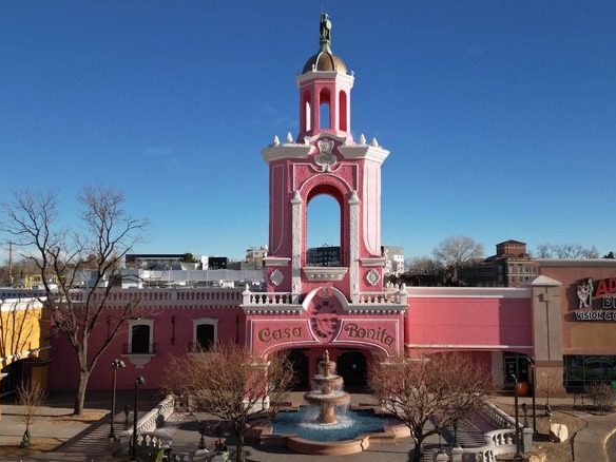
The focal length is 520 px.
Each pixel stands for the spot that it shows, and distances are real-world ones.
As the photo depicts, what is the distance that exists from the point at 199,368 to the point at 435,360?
9.56 m

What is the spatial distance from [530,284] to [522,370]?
547 cm

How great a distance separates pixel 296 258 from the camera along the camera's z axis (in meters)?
27.5

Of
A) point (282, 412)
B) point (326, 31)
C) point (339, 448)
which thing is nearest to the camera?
point (339, 448)

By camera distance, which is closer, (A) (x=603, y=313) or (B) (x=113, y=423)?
(B) (x=113, y=423)

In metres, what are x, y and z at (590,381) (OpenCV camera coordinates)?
(16.91, 9.00, 30.71)

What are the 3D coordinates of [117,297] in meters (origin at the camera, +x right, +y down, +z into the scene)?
(-11.31, 3.98, 31.48)

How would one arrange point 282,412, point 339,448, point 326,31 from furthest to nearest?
point 326,31 → point 282,412 → point 339,448

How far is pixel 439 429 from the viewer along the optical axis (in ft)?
59.9

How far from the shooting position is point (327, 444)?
1972 centimetres

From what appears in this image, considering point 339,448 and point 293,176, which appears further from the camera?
point 293,176

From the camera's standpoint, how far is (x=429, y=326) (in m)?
29.5

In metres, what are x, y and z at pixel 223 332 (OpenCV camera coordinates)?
(-5.09, 6.11, 31.57)

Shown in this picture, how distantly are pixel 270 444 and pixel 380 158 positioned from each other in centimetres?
1551

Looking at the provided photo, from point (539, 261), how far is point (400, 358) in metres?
11.2

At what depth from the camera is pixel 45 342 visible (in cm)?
3072

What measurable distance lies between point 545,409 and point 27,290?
29.7m

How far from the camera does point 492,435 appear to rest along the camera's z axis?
1997 cm

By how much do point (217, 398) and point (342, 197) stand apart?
48.2 ft

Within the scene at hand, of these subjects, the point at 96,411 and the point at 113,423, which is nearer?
the point at 113,423

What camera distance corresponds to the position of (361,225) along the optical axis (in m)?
27.8

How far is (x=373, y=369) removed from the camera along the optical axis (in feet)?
82.6

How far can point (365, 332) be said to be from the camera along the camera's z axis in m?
26.4
